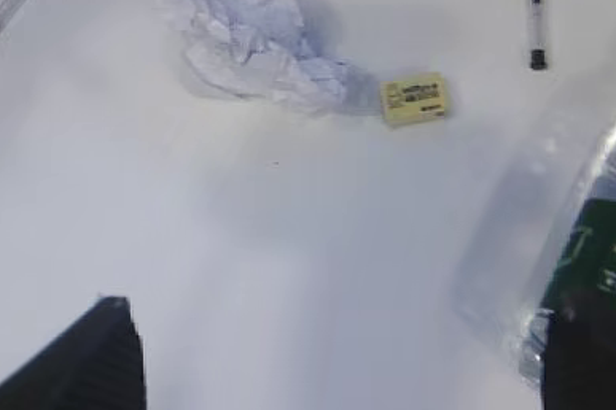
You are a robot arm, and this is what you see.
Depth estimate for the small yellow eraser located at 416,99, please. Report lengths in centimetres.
39.3 centimetres

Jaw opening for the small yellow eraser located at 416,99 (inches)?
0.9 inches

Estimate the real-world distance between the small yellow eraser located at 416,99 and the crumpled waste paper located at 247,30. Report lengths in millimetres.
92 millimetres

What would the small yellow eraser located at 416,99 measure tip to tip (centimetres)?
3.4 centimetres

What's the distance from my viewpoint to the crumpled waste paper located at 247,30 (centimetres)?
36.3 centimetres

